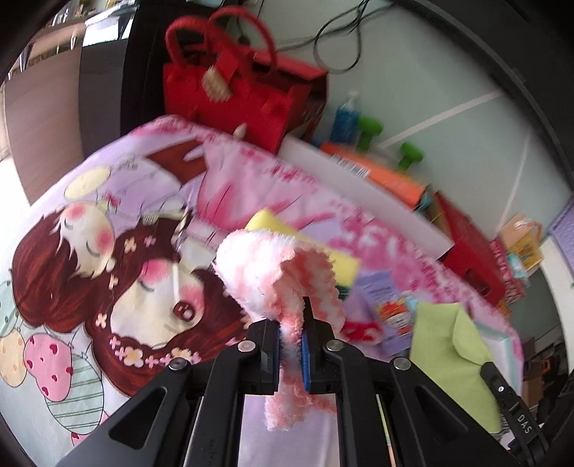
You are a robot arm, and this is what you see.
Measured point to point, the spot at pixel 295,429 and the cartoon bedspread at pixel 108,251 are 22.8 centimeters apart.
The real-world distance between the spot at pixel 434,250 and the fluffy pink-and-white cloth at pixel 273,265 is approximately 43.5 centimeters.
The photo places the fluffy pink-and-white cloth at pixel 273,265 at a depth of 9.1 centimeters.
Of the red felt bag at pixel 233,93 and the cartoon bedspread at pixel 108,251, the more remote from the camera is the red felt bag.
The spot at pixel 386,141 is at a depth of 56.5 centimeters.
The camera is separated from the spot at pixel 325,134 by 60.8 centimeters.
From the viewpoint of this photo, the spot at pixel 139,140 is 24.5 centimeters away.
